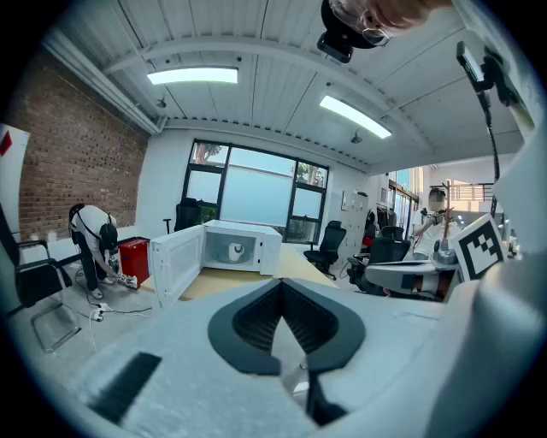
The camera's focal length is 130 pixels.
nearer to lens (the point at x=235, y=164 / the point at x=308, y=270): the point at x=308, y=270
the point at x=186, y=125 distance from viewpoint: 2.2 metres
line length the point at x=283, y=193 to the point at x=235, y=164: 1.3 metres
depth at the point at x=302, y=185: 3.1 metres
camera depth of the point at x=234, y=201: 2.8 metres
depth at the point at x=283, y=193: 3.0 metres
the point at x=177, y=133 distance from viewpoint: 2.2 metres
